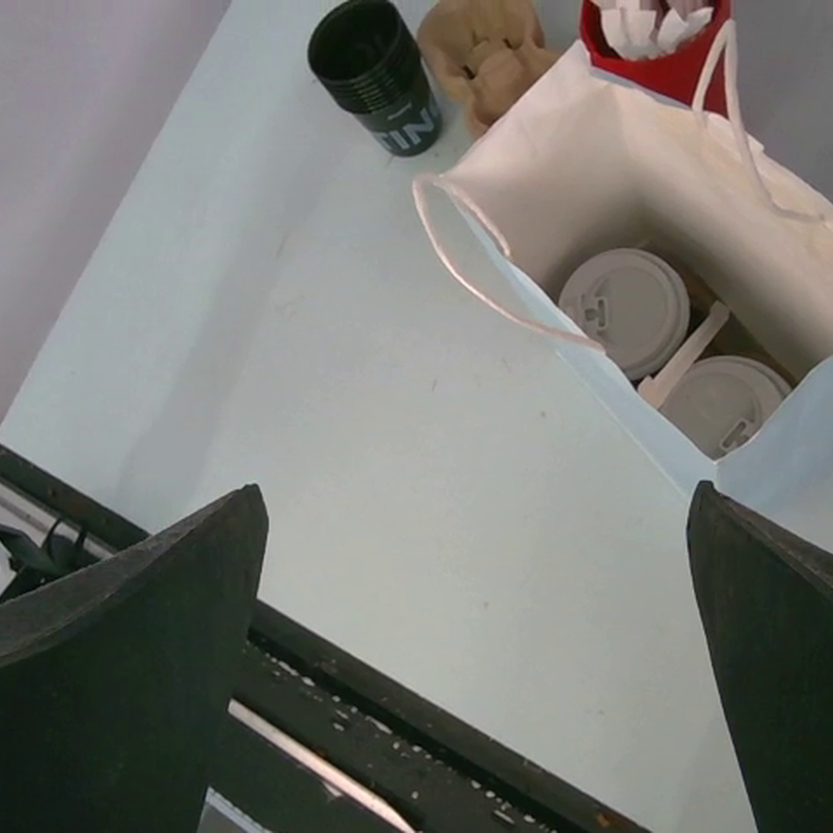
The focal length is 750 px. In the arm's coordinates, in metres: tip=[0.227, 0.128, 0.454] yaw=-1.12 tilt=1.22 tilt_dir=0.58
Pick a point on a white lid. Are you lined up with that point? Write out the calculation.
White lid: at (625, 302)
Going straight down, the gripper lands at: (669, 613)
Error right in the image ≈ -0.005 m
Error up in the image ≈ 0.199 m
Image right, in the arm's axes = (cos(yaw), sin(yaw)) = (cos(-1.12), sin(-1.12)) = (0.436, -0.900)
Image up, in the arm's axes = (-sin(yaw), cos(yaw)) = (0.900, 0.436)
Move = error right · image right + error up · image up = -0.005 · (0.436, -0.900) + 0.199 · (0.900, 0.436) = (0.177, 0.091) m
Target = tip + move = (0.227, 0.128) + (0.177, 0.091) = (0.404, 0.219) m
Distance to move = √(0.177² + 0.091²) = 0.199 m
Lined up (within 0.02 m)? 0.199 ≥ 0.02, so no
